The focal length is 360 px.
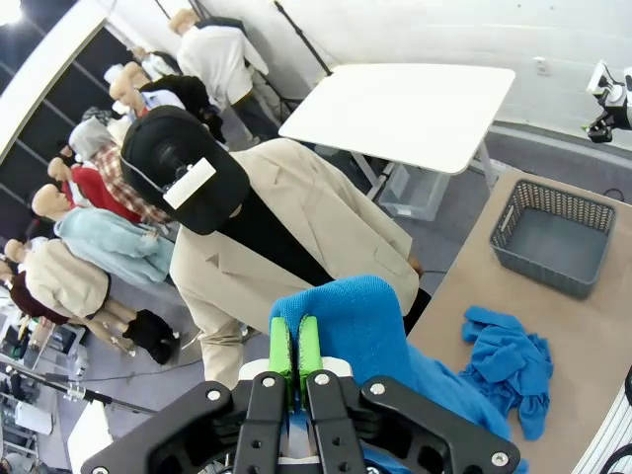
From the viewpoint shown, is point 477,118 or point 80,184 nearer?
point 477,118

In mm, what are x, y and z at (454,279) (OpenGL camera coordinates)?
(395, -116, -957)

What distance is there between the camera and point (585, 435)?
54.6 cm

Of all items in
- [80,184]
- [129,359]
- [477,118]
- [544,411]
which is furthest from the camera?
[129,359]

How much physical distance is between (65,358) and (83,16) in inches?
203.78

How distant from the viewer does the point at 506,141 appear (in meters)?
2.12

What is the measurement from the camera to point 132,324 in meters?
2.71

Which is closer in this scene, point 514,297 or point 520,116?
point 514,297

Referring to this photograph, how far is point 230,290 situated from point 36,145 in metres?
5.67

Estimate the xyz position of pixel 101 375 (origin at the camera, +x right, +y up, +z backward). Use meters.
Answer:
(-2.516, -1.614, -3.484)

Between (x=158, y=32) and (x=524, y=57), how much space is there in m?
4.62

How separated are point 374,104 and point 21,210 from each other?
5750mm

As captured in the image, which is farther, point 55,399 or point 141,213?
point 55,399

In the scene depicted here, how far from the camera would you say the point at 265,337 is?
2416 mm

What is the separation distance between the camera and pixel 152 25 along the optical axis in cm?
396.5

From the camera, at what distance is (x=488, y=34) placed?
1.59 m

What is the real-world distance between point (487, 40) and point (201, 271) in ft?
6.29

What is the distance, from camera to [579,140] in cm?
173.4

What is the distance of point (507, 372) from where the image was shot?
63.6cm

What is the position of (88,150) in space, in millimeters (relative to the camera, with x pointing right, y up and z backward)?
(-1412, 549, -1879)

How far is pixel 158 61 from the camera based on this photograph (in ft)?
15.46

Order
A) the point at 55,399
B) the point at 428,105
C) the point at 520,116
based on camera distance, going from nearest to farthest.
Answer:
the point at 428,105 < the point at 520,116 < the point at 55,399

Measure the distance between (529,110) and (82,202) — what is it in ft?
11.48
